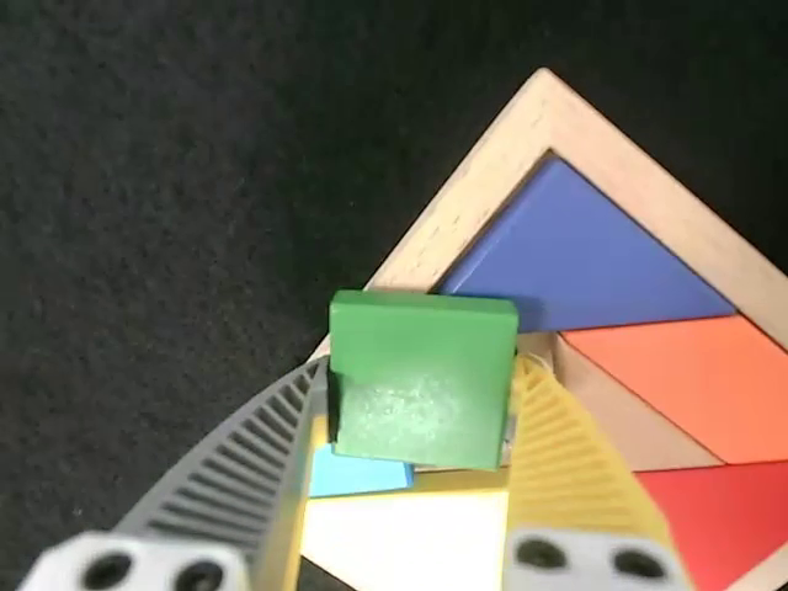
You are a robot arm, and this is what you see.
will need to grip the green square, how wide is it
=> about 3.6 cm
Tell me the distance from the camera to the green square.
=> about 11.2 cm
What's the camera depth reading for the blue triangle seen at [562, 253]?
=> about 10.9 cm
